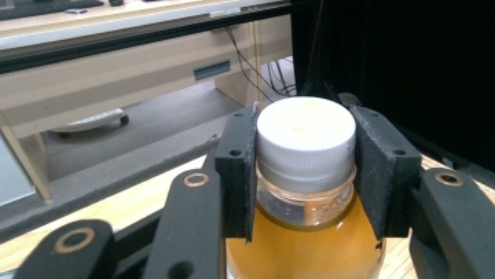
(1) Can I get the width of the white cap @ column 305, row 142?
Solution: roughly 2.6 centimeters
